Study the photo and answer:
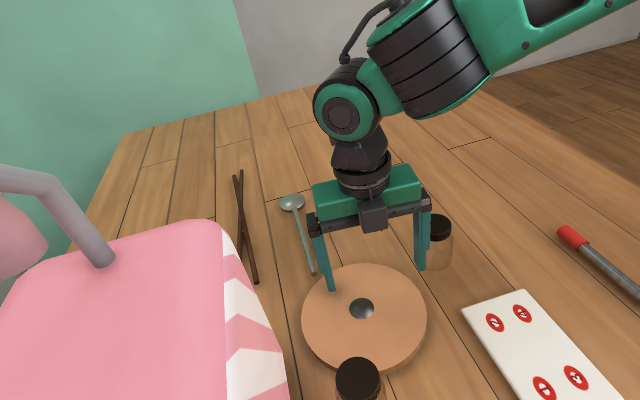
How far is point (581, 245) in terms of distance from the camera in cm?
53.3

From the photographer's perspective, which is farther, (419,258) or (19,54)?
(19,54)

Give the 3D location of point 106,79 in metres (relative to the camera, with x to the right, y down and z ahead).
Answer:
(-0.712, -0.402, 1.184)

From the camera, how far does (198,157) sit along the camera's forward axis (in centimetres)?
101.1

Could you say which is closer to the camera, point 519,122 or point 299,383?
point 299,383

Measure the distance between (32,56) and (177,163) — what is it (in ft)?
1.978

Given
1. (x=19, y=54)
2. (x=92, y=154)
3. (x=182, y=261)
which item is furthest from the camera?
(x=92, y=154)

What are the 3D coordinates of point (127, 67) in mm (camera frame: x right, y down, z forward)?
(-639, -440, 1179)

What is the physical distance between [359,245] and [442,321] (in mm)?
194

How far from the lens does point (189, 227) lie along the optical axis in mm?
319

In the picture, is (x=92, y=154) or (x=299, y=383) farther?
(x=92, y=154)

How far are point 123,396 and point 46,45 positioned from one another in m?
1.292

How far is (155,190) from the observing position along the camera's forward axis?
909 mm

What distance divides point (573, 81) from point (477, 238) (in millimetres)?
2877

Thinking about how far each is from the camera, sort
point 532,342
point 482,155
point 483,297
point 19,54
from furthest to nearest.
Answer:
point 19,54
point 482,155
point 483,297
point 532,342

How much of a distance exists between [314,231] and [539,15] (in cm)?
31.3

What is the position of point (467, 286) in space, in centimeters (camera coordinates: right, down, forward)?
(22.1, 13.0, 53.1)

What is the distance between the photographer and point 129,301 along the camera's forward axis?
259 mm

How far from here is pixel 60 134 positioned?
1.248 meters

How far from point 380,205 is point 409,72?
164 millimetres

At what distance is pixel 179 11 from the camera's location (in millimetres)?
1124

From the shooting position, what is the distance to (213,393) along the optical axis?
0.207m

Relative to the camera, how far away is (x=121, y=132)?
1.293m
